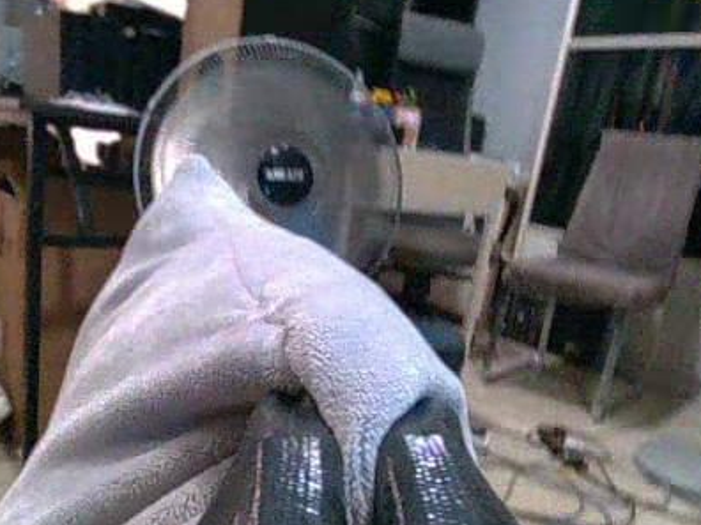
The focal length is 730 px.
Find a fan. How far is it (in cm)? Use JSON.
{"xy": [277, 114], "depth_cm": 108.6}
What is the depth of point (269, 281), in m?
0.12
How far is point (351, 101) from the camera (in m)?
1.13
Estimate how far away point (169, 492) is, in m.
0.11
